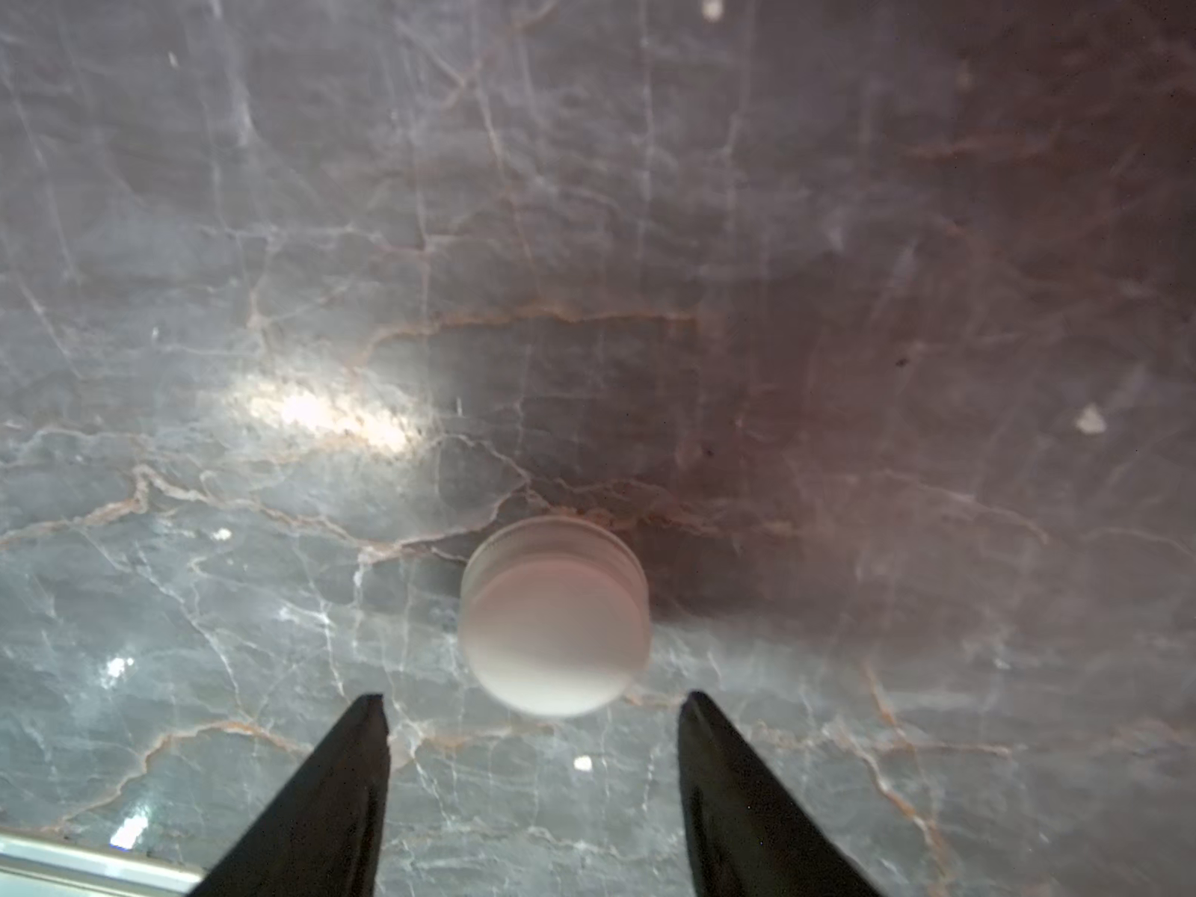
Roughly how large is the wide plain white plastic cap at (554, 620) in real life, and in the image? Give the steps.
Real size ≈ 4.0 cm
Edge pixels: (554, 517), (554, 717)
Size in the image = 717 − 517 = 200 px
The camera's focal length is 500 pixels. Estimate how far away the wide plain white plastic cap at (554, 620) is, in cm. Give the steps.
Distance from the camera = focal length × real size ÷ size in the image = 500 × 4.0 ÷ 200 = 10.0 cm
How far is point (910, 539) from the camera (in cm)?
10.2
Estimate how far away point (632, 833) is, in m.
0.139
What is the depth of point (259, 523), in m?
0.108
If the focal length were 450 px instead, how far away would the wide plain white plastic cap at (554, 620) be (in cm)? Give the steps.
Distance from the camera = focal length × real size ÷ size in the image = 450 × 4.0 ÷ 200 = 9.0 cm
